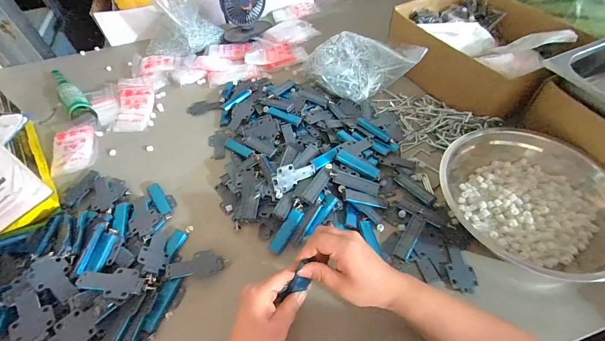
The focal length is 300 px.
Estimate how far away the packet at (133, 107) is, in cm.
68.0
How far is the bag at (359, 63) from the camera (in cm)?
65.0
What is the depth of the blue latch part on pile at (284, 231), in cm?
46.1
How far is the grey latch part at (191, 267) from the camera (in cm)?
44.5
